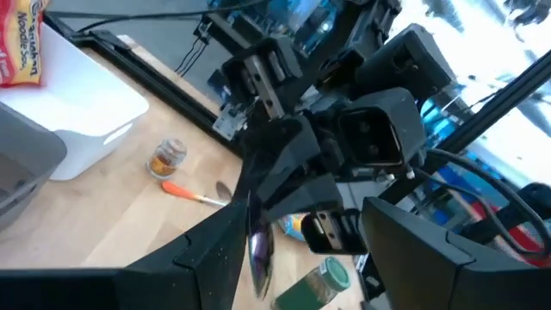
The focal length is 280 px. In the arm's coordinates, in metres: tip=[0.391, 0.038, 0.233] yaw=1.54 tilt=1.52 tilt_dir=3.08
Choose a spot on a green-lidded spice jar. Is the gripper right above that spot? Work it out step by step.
Green-lidded spice jar: at (325, 281)
Where the gripper would land: below the picture
Gap right in the picture ≈ 0.173 m
Gap up in the picture ≈ 0.163 m
Picture right, in the arm's axes = (cos(yaw), sin(yaw)) = (cos(1.54), sin(1.54)) = (0.031, 1.000)
Picture up, in the arm's axes = (-sin(yaw), cos(yaw)) = (-1.000, 0.031)
Move = gap right × picture right + gap up × picture up = 0.173 × (0.031, 1.000) + 0.163 × (-1.000, 0.031) = (-0.158, 0.178) m
New position = tip + move = (0.391, 0.038) + (-0.158, 0.178) = (0.233, 0.216) m
Distance to move = √((-0.158)² + 0.178²) = 0.238 m
Lined up (within 0.02 m)? 0.238 ≥ 0.02, so no
